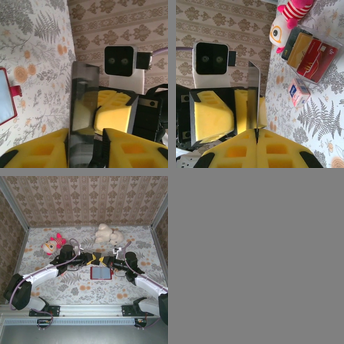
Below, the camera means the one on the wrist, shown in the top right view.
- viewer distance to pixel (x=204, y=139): 11.3cm
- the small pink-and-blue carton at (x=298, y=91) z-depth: 37.7cm
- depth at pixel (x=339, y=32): 30.1cm
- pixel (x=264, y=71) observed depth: 79.9cm
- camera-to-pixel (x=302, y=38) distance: 33.1cm
